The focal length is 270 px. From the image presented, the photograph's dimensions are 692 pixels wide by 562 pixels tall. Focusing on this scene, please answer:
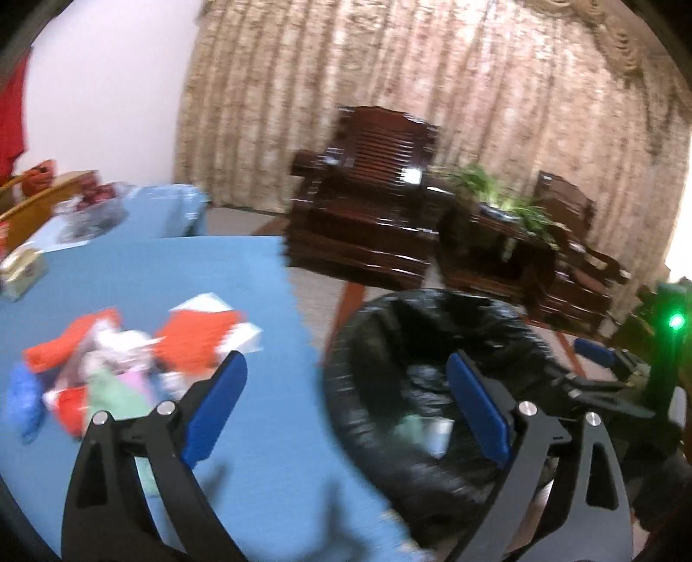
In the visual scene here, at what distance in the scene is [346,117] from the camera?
1590 mm

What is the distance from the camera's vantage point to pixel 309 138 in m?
1.89

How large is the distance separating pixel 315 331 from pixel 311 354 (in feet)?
2.55

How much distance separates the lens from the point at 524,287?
155.3cm

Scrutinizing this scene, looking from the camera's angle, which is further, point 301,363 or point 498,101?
point 498,101

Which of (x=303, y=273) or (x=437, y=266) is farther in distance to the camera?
(x=437, y=266)

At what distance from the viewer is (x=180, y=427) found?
2.47 inches

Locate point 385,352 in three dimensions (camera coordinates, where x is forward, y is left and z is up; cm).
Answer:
(37.7, -5.4, -10.0)

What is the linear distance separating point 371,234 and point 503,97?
5.314 ft

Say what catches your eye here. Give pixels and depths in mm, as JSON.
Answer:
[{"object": "bin", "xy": [372, 337], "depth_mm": 354}]

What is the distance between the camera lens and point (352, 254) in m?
1.37

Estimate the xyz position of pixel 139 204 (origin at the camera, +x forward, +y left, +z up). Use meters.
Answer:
(0.634, 0.669, 0.256)

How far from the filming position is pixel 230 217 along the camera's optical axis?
200.0cm

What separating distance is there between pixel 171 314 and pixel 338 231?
3.595 feet

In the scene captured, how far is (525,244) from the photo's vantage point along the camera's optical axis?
1.65 m

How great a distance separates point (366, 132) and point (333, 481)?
6.289ft

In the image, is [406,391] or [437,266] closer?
[406,391]

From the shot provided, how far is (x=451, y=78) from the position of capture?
1461mm
